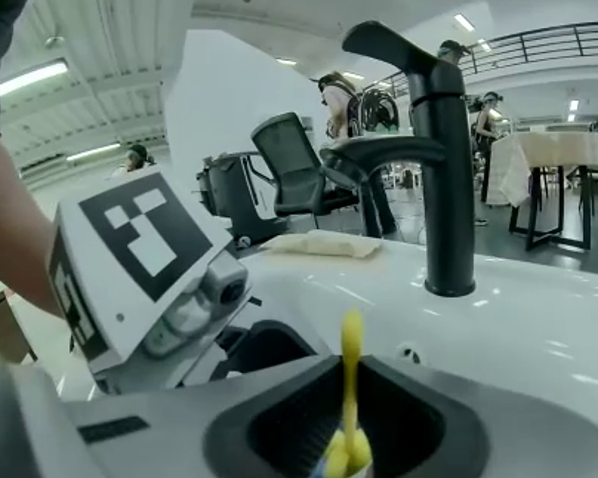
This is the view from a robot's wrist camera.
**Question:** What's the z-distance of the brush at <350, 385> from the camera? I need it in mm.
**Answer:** Approximately 93 mm.

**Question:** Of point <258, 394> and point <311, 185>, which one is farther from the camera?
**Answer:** Point <311, 185>.

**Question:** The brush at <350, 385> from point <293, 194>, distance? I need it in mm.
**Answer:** Approximately 1439 mm.

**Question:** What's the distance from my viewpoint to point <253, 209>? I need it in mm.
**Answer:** Approximately 2613 mm.

